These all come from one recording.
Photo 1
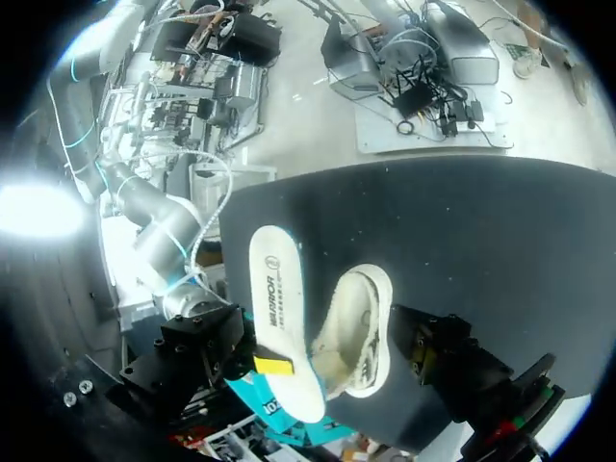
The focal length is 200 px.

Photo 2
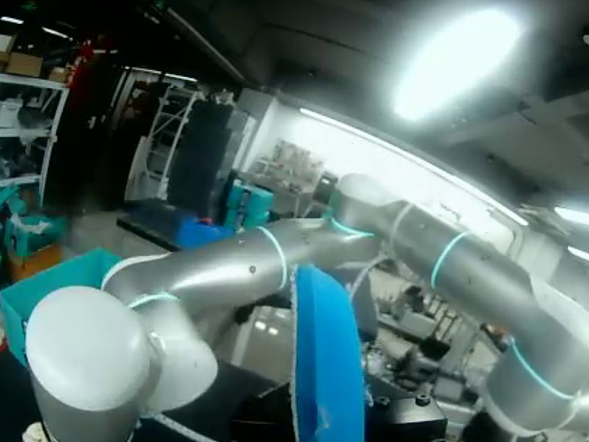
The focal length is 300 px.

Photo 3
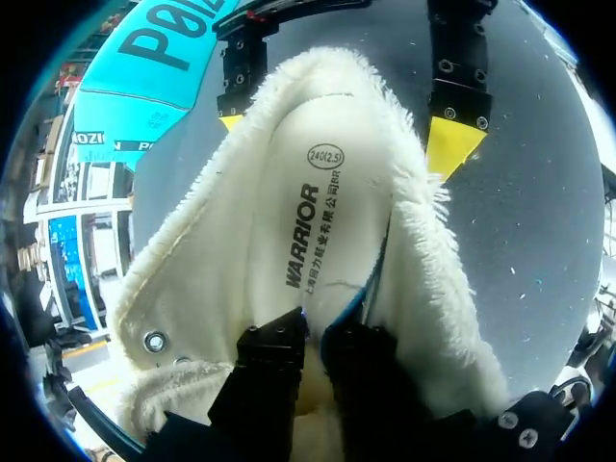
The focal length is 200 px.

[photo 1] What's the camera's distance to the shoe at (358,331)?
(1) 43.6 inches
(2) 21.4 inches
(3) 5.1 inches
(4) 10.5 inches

(4) 10.5 inches

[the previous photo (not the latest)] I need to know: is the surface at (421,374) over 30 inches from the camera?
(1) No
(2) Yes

(2) Yes

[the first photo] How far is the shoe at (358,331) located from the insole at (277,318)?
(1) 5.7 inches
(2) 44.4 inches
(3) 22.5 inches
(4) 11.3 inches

(1) 5.7 inches

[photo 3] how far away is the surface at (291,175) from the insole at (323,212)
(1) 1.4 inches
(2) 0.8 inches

(2) 0.8 inches

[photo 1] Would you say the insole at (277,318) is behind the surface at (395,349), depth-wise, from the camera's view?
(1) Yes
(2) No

(2) No

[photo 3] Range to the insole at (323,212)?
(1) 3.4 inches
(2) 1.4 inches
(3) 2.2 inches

(1) 3.4 inches

